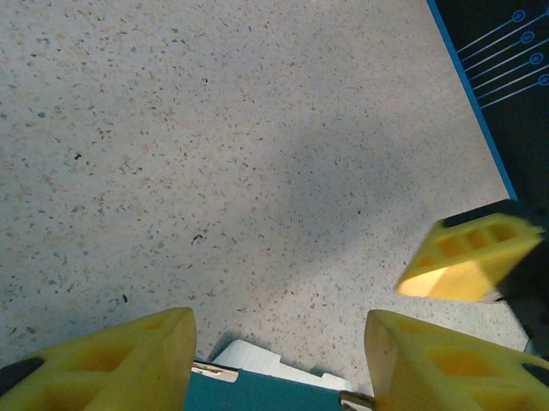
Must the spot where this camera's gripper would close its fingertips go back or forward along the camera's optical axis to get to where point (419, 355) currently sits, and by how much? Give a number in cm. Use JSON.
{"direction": "back", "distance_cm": 2.8}

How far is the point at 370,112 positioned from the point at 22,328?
1.107 ft

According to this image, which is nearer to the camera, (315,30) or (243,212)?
(243,212)

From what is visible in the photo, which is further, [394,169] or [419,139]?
[419,139]

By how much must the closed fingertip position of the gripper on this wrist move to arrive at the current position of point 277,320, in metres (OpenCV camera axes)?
(0.001, 0.043, 0.130)

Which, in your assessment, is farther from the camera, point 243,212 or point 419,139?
point 419,139

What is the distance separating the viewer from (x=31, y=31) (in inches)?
6.94

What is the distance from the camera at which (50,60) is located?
0.178m

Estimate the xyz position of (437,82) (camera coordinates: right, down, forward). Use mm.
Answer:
(243, -182, 493)

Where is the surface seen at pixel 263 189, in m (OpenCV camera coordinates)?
(-0.008, -0.011, 0.244)

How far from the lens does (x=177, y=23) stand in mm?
234

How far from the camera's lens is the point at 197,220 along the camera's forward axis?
20.6 cm

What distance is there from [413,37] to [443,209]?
0.864 ft

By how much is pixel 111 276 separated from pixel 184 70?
0.143m

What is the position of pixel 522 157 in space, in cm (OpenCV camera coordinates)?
(43.3, -8.4, 57.6)

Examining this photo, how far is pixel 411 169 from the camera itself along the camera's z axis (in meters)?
0.380

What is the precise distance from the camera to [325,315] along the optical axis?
0.249m

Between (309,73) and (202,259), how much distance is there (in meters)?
0.205

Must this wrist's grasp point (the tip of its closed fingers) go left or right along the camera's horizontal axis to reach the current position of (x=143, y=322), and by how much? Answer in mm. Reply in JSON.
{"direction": "left", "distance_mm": 33}

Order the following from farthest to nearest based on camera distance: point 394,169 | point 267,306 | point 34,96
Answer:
point 394,169, point 267,306, point 34,96

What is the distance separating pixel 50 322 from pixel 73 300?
0.040 ft

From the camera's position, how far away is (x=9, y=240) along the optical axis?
0.488 ft

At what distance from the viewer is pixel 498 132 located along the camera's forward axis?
59.1 cm

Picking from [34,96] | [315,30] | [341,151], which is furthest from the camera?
[315,30]

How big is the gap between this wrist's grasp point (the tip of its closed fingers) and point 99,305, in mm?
113

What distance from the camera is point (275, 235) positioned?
0.787ft

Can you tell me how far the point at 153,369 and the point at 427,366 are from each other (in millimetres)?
53
